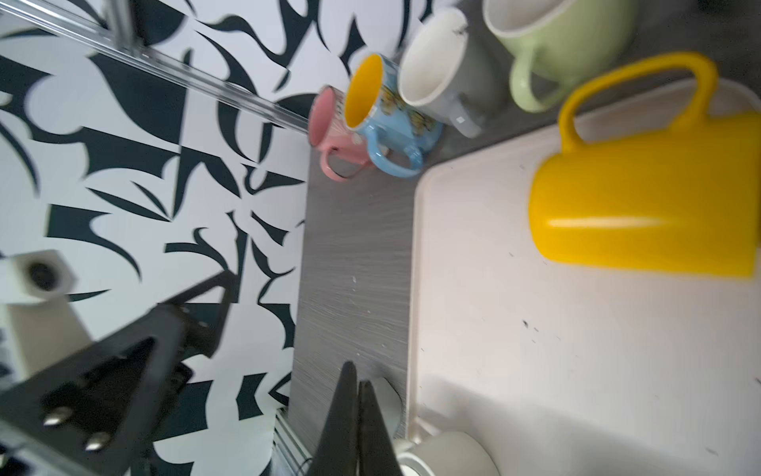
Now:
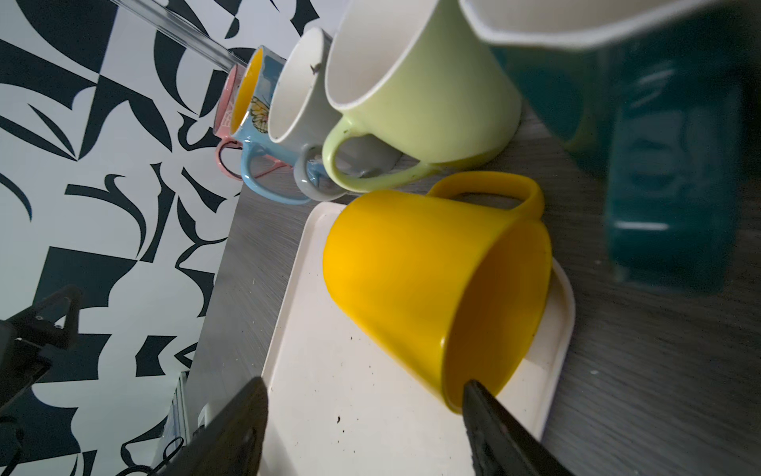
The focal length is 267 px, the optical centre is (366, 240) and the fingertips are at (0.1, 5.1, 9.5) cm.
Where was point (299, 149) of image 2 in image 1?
[449, 98]
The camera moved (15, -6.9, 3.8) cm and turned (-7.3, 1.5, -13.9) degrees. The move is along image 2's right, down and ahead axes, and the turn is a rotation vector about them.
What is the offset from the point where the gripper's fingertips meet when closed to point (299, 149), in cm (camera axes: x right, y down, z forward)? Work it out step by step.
In image 1: (449, 98)
Lens distortion: small
With the camera's turn undone = (449, 98) rotated by (7.3, -1.5, 13.9) degrees = (485, 79)
Disparity in x = 485 − 299 = 186 px
Pixels from centre = 485 − 366 = 119 px
Depth = (focal length × move right − pixels from centre × move ahead) ÷ disparity = (267 × 15 − 119 × 3.8) ÷ 186 = (4005 − 452.2) ÷ 186 = 3552.8 ÷ 186 = 19.1 cm
Right of the camera ≈ -4.8 cm
Down from the camera ≈ -6.1 cm
Offset = (right, down, depth) − fingertips = (-4.8, -6.1, 19.1) − (0.1, 5.1, 9.5) = (-4.9, -11.2, 9.6) cm
If I closed now, would that point be between the fingertips? no
